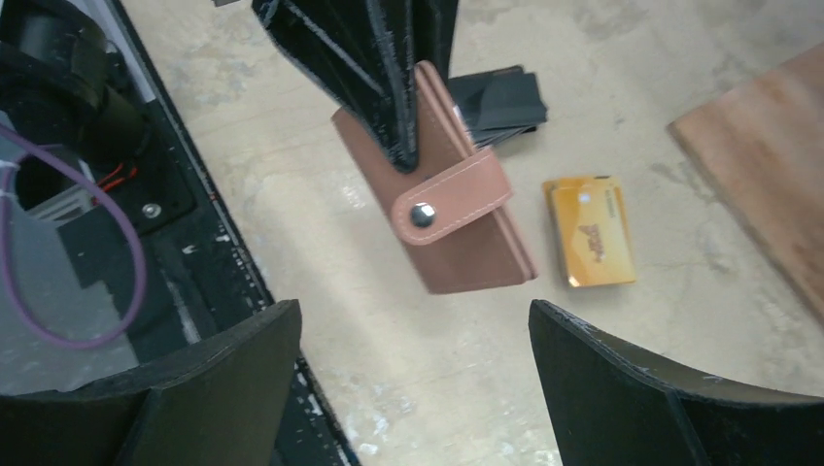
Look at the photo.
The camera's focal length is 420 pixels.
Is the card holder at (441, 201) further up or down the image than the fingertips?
up
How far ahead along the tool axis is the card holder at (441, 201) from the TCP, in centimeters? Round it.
3
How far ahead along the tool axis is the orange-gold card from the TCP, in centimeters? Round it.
19
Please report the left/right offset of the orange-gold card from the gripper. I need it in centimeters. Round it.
right: 14
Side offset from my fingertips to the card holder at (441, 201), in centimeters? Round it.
right: 1
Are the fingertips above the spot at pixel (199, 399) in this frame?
yes
